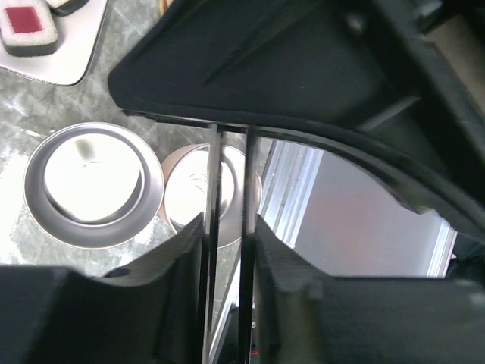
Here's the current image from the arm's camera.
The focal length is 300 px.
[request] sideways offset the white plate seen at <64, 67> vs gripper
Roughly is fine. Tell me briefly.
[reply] From here, 16 centimetres to the left.
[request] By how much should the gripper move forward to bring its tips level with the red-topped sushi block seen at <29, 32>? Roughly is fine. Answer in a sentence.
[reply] It's 17 centimetres.
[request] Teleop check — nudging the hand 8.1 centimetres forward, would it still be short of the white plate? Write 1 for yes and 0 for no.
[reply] 1
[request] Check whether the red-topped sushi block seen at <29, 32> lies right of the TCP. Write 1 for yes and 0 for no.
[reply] 0
